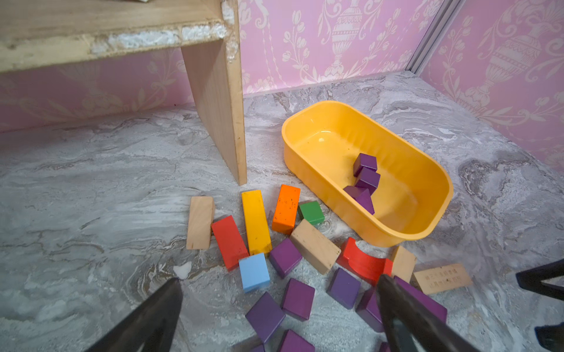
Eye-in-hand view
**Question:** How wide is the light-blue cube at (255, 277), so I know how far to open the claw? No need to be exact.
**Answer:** Probably around 3 cm.

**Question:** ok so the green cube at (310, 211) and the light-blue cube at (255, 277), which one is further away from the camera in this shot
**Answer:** The green cube lies farther out.

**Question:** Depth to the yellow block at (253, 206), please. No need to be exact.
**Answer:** About 29 cm.

